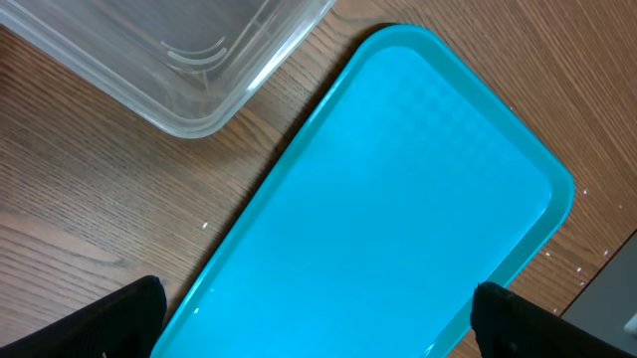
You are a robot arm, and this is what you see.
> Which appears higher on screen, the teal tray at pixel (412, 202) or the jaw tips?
the teal tray at pixel (412, 202)
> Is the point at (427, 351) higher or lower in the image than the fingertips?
lower
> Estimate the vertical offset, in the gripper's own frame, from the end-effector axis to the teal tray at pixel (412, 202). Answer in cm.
down: 8.5
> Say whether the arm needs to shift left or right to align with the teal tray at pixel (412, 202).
right
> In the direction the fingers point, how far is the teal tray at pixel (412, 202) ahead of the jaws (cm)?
20.1
